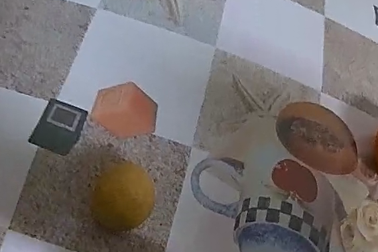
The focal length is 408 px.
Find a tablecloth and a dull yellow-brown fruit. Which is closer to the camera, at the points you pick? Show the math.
Tablecloth: at (269, 19), depth ≈ 22.5 cm
Dull yellow-brown fruit: at (121, 202), depth ≈ 15.5 cm
Comparison: 15.5 < 22.5
Closer to the camera: dull yellow-brown fruit
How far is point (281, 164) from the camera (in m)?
0.20
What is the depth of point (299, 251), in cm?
18.3
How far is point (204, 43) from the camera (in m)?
0.21
